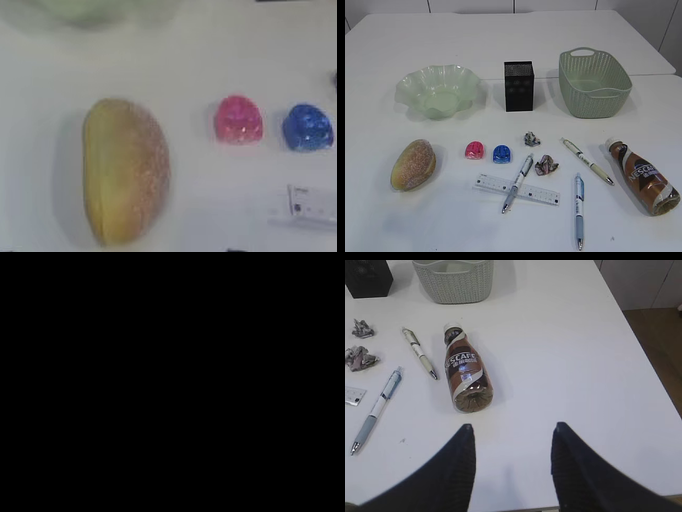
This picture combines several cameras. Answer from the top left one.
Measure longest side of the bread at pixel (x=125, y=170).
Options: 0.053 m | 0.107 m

0.107 m

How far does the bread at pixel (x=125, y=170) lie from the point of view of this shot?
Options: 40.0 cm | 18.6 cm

40.0 cm

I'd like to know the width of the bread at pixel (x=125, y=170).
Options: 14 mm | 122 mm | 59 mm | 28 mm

59 mm

